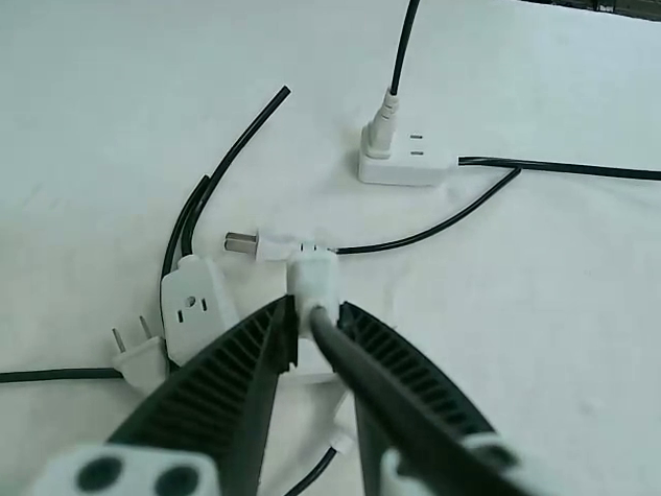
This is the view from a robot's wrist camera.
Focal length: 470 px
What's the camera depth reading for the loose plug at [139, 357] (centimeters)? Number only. 22.1
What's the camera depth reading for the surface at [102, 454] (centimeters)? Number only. 7.4
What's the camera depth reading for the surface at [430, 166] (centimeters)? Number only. 26.6
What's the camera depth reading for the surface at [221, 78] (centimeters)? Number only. 32.1
